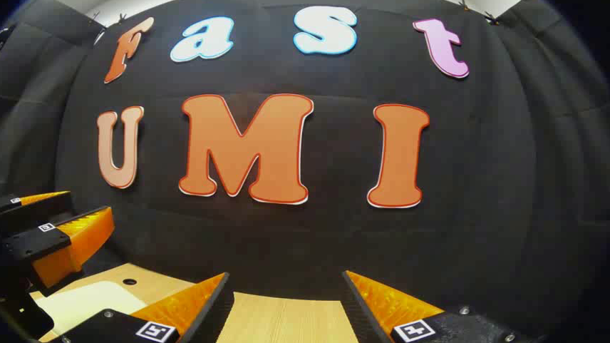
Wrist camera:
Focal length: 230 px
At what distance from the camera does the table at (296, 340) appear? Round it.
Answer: About 44 cm
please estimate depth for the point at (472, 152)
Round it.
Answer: About 57 cm
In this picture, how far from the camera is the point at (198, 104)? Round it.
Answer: About 55 cm
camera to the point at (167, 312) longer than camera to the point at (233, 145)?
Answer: No
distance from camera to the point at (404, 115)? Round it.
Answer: About 55 cm
